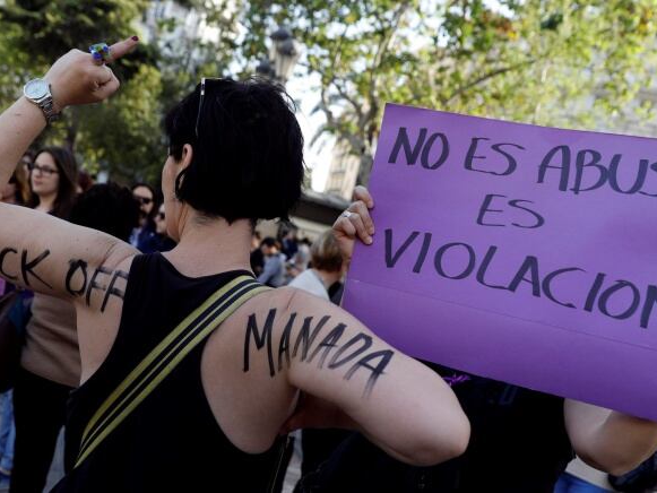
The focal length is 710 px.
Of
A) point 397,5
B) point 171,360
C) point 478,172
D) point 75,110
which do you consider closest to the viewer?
point 171,360

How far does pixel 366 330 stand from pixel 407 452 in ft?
0.76

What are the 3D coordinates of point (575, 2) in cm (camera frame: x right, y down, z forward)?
(453, -448, 1305)

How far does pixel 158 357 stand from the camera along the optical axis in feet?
4.52

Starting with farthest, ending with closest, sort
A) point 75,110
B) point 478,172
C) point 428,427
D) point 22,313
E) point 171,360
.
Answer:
point 75,110
point 22,313
point 478,172
point 171,360
point 428,427

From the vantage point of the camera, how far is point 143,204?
578 cm

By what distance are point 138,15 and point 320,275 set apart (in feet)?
73.8

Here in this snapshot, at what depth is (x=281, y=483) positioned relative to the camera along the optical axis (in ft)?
5.82

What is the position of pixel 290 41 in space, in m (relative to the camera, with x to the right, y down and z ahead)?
(-0.48, -2.59, 9.02)

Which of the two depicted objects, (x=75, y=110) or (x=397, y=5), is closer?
(x=397, y=5)

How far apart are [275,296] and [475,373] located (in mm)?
516

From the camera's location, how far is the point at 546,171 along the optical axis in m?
1.64

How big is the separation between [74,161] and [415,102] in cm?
1117

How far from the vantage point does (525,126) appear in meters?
1.68

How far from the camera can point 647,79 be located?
47.2 feet

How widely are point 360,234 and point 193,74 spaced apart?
29.2 metres

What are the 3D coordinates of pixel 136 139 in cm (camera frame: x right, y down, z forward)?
(-771, -429, 2883)

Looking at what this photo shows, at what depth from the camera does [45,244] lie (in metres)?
1.46

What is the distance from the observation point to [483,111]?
1744cm

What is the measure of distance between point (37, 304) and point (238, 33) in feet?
38.1

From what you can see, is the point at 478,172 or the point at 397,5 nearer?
the point at 478,172

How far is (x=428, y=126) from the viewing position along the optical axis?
173 centimetres
